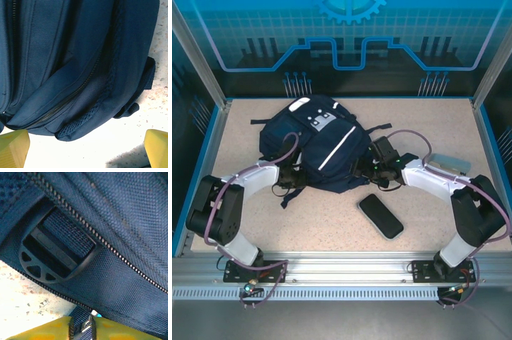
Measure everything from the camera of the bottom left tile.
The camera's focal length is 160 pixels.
(1) Which way to the black strap buckle at (56, 254) from the tool tip, left or right?
Solution: left
(2) What vertical jog, in the gripper's frame, puts the fingertips in line with the black strap buckle at (56, 254)? I need it in cm. No need to be exact.
Solution: up by 5 cm
(3) How far from the camera would you say the black strap buckle at (56, 254) is? I need it in cm. No need to be exact.
Solution: 7 cm
